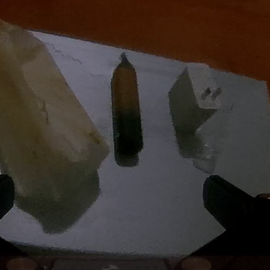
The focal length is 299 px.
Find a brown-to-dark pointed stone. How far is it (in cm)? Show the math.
Pixel: (126, 106)
Endpoints: (111, 105), (139, 103)
Apparent size = √((139 - 111)² + (105 - 103)²) = 28 px
Physical size ≈ 2.7 cm
Distance = focal length · physical size / apparent size = 299 · 2.7 / 28 = 28.8 cm
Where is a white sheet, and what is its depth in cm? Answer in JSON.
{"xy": [239, 151], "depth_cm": 32.0}
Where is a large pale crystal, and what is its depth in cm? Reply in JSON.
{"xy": [32, 111], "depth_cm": 21.9}
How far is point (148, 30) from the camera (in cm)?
42.3
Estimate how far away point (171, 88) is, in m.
0.330
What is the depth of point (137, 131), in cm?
28.5
